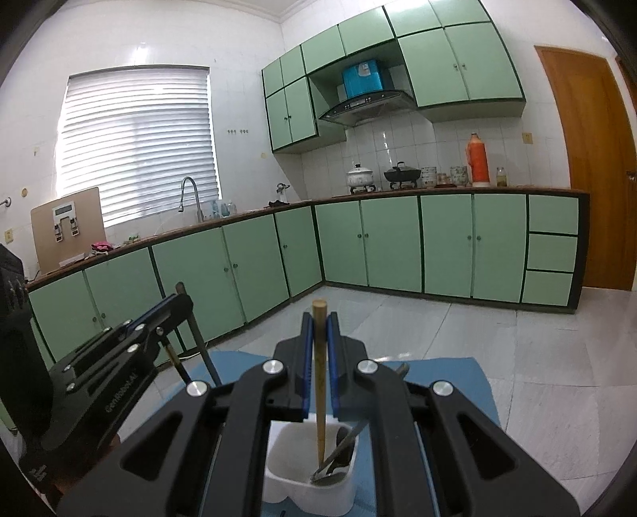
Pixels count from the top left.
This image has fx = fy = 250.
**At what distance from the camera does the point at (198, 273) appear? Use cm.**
135.7

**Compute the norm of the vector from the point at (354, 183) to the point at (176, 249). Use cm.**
143.3

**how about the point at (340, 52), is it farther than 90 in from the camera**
no

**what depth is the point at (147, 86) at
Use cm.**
126.0

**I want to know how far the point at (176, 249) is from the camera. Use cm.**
124.2

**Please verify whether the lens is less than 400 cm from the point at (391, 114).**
yes

